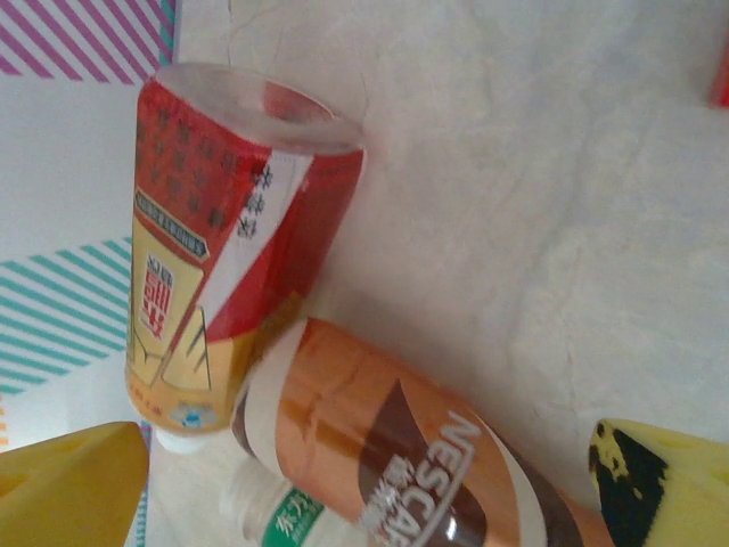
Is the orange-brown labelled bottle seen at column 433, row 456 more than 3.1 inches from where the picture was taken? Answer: Yes.
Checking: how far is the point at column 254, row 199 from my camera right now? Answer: The depth is 5.1 inches.
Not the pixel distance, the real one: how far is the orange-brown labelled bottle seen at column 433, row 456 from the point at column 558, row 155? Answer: Looks like 4.0 inches.
